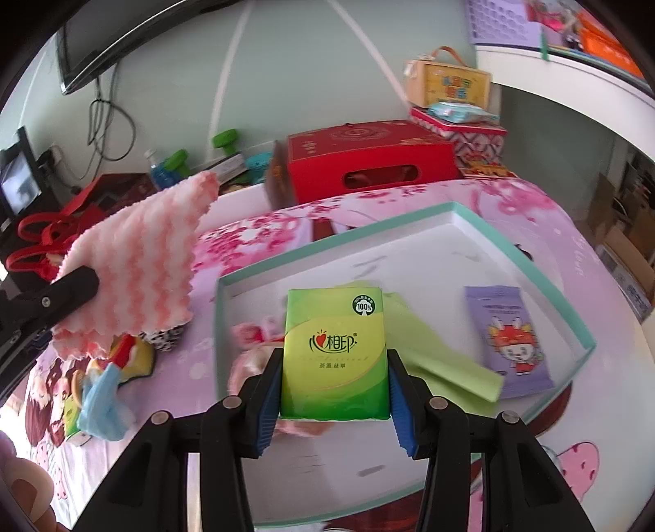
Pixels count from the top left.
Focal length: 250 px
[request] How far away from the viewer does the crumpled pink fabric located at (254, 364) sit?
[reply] Depth: 14.9 cm.
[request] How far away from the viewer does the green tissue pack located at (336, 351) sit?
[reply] Depth: 10.7 cm.
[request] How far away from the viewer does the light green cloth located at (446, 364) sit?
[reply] Depth: 14.6 cm.
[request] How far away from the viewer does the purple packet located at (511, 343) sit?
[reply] Depth: 15.5 cm.
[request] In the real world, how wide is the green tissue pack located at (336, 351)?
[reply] Around 4.5 cm across.
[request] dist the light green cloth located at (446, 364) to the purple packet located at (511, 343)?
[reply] The distance is about 6.6 cm.
